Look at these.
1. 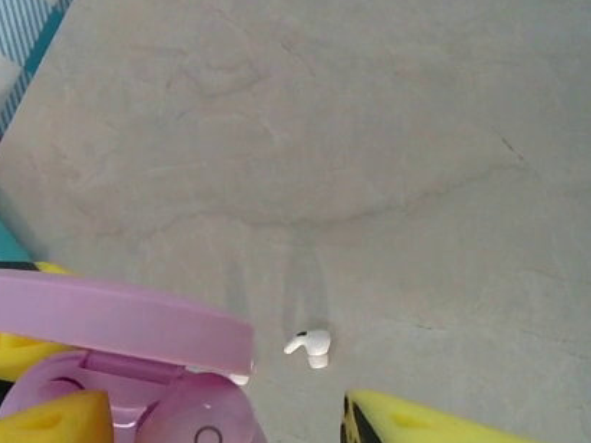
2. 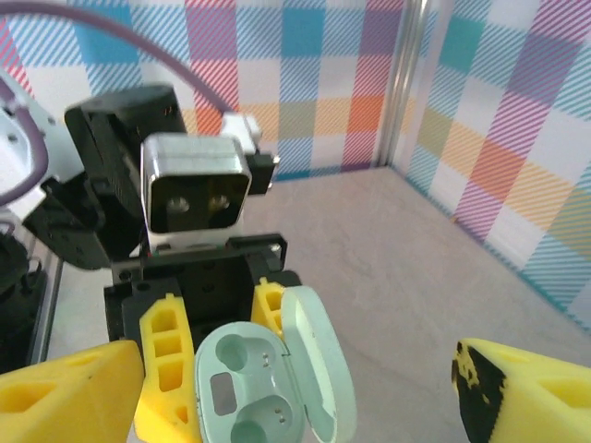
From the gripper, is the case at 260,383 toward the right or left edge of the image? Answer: Left.
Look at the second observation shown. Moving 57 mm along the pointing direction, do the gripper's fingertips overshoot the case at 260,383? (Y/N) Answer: Y.
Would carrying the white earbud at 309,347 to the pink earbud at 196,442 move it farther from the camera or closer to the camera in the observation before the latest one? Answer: Closer.
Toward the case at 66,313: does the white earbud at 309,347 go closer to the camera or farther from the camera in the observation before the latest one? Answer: Closer.
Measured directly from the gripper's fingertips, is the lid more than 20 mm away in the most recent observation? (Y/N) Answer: Y.
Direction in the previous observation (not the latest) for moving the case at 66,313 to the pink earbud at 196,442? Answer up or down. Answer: Down.
